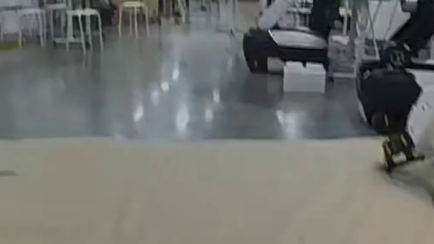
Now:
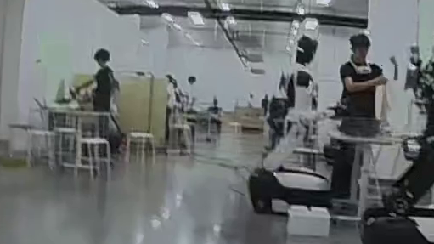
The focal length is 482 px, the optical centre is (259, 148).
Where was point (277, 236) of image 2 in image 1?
[273, 94]
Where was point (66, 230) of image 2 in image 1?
[63, 104]
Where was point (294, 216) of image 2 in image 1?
[289, 73]
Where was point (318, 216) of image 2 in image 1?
[314, 72]
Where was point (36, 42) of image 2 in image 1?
out of view
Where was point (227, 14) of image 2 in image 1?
out of view
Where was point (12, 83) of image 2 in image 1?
out of view
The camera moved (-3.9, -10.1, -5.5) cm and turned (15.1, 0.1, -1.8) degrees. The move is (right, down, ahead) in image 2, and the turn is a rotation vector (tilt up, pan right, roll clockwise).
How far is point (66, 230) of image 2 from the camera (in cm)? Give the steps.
Match in image 1: (63, 104)
Lens distortion: too large to triangulate
Depth ≈ 320.6 cm
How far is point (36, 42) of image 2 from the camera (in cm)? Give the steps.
Match in image 1: out of view, so can't triangulate
Depth ≈ 674.2 cm
